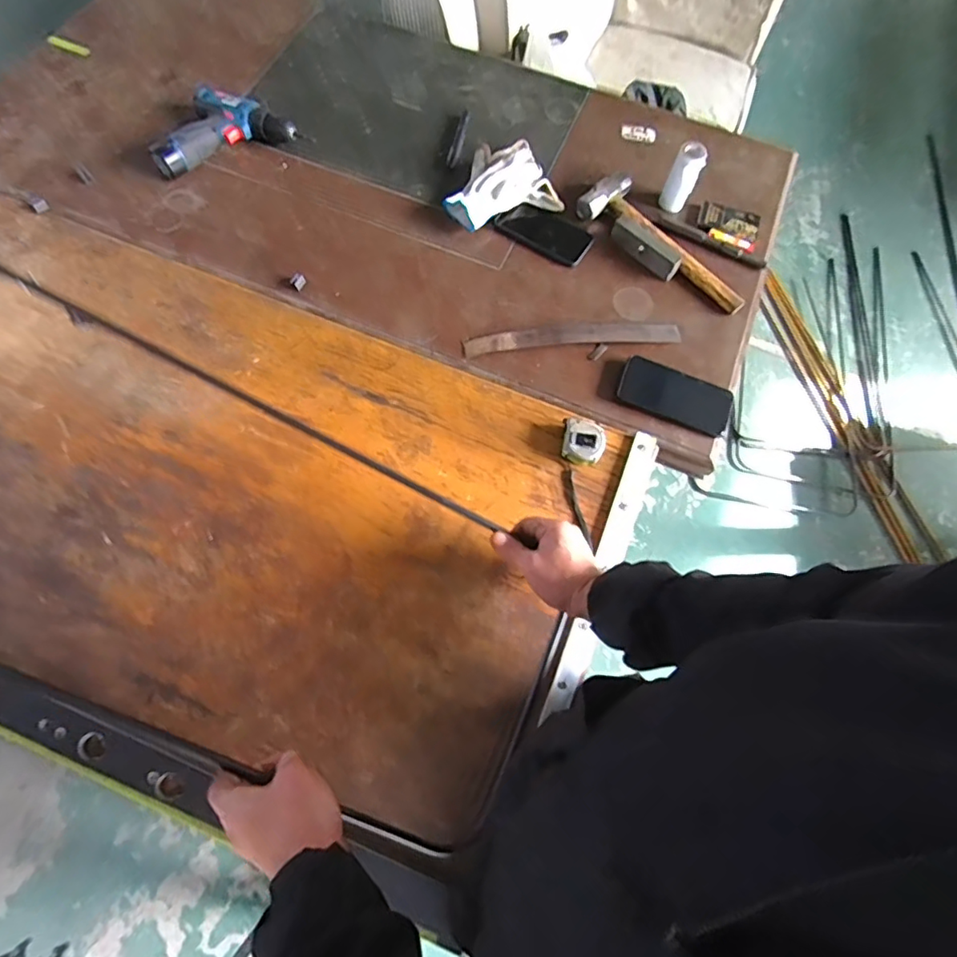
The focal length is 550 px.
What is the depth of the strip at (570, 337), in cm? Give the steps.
Edge pixels: (461, 346), (679, 329)
Real span parallel to the image plane ≈ 32.9 cm
Apparent span = sqrt((679 - 461)^2 + (346 - 329)^2) = 219 px
Depth = focal length * real span / apparent span = 550 * 32.9 / 219 = 82.6 cm
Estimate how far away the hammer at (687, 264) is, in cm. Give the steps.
Edge pixels: (579, 197), (744, 304)
Real span parallel to the image plane ≈ 32.1 cm
Apparent span = sqrt((744 - 579)^2 + (304 - 197)^2) = 197 px
Depth = focal length * real span / apparent span = 550 * 32.1 / 197 = 89.6 cm
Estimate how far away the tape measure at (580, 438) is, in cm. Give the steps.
Edge pixels: (583, 418), (583, 464)
Real span parallel to the image plane ≈ 6.4 cm
Apparent span = 464 - 418 = 46 px
Depth = focal length * real span / apparent span = 550 * 6.4 / 46 = 76.5 cm
